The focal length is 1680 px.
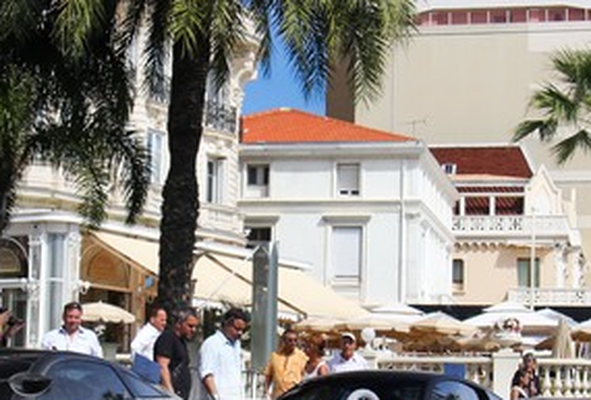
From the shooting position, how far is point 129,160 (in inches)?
1058

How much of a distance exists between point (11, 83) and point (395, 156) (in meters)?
41.2

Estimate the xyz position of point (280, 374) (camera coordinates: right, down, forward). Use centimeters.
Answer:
(-17, 207, 1999)

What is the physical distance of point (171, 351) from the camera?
57.0ft

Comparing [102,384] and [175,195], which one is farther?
[175,195]

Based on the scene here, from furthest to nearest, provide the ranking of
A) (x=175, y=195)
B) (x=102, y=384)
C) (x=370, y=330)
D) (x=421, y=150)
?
1. (x=421, y=150)
2. (x=370, y=330)
3. (x=175, y=195)
4. (x=102, y=384)

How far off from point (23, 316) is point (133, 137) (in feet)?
55.0

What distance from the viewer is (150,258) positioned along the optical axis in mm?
40325

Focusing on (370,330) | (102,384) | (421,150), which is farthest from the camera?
(421,150)

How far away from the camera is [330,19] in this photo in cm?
2210

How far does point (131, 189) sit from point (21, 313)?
56.6 feet

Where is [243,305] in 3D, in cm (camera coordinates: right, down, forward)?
(-128, 261, 4149)

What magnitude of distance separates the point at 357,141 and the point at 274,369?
45828mm

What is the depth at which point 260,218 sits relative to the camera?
66.4 metres

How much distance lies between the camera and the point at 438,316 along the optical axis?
137 ft

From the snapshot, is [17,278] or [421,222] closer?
[17,278]

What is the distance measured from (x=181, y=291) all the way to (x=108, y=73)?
5.22m

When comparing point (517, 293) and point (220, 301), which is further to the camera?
point (517, 293)

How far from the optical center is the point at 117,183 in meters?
28.2

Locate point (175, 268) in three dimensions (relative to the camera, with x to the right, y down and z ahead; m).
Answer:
(-1.53, 0.87, 21.38)

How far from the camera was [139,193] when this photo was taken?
2700 cm

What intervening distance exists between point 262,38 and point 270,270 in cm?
321

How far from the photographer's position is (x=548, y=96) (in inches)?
1779
